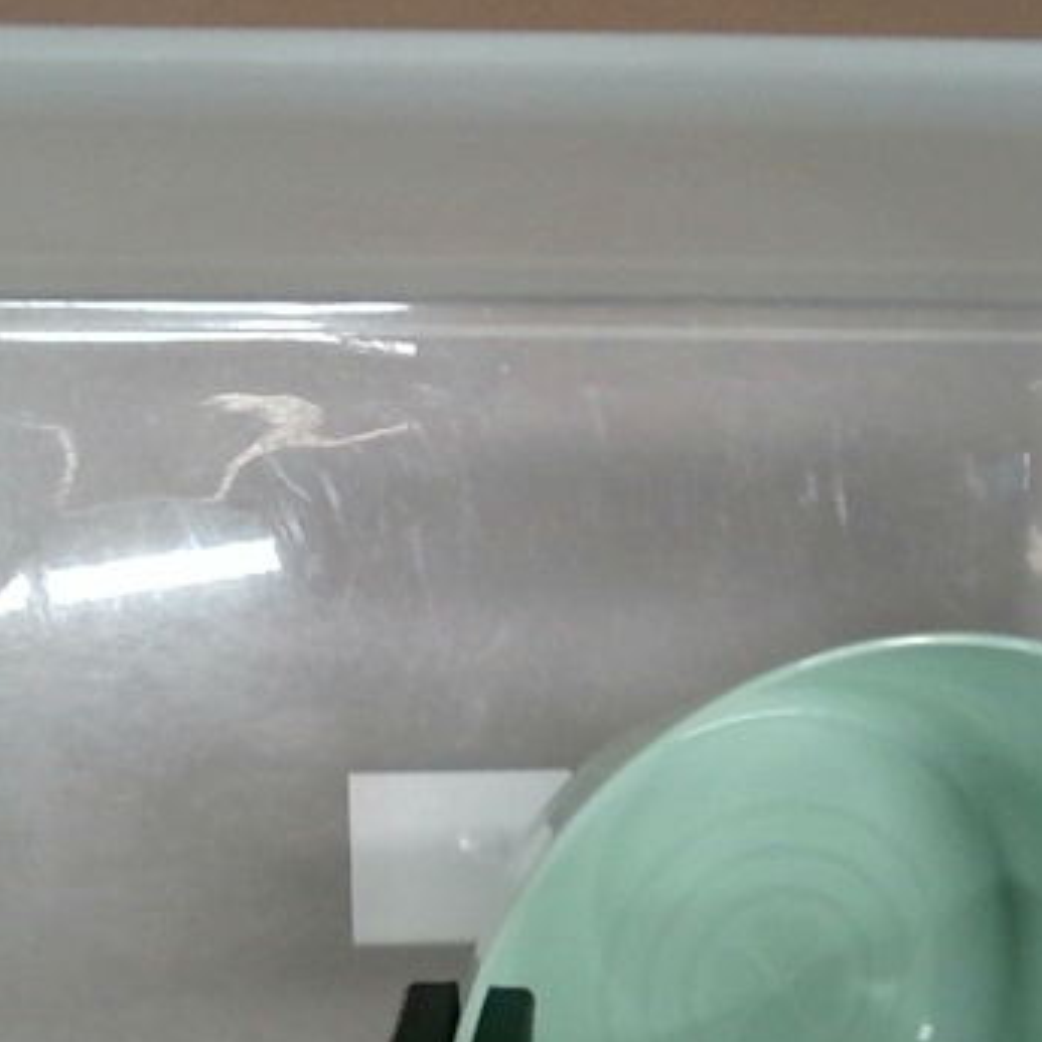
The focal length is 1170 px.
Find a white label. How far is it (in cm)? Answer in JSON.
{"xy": [436, 853], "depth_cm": 23.8}
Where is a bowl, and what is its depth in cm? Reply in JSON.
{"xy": [952, 980], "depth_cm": 20.3}
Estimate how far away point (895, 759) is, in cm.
19.9
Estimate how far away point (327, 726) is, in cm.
23.4
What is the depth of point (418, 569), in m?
0.232
